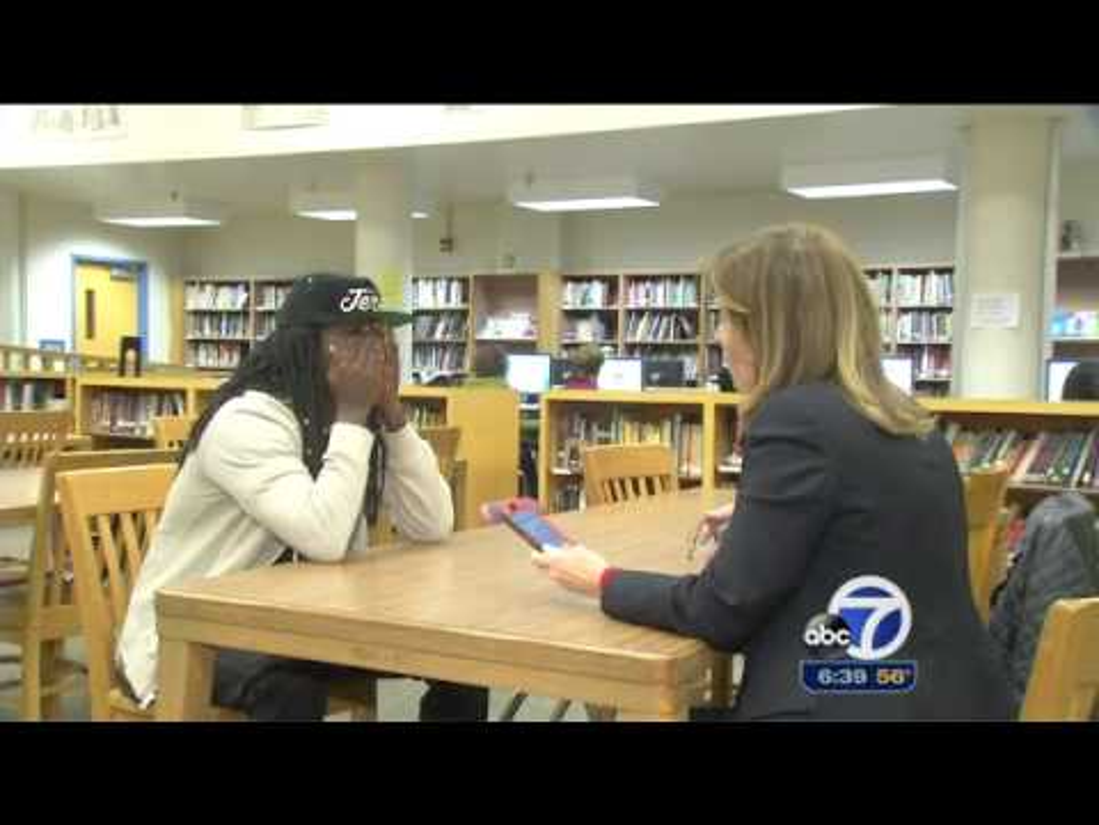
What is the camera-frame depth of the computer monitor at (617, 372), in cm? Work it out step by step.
Opposite edges: (597, 375), (642, 375)
Physical span across the view: about 31.6 cm
Apparent span = 642 - 597 = 45 px
Focal length: about 1150 px
Depth = focal length * physical span / apparent span = 1150 * 31.6 / 45 = 807.6 cm
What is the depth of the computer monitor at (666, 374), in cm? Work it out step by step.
Opposite edges: (641, 372), (685, 372)
Physical span across the view: about 31.9 cm
Apparent span = 685 - 641 = 44 px
Depth = focal length * physical span / apparent span = 1150 * 31.9 / 44 = 833.8 cm
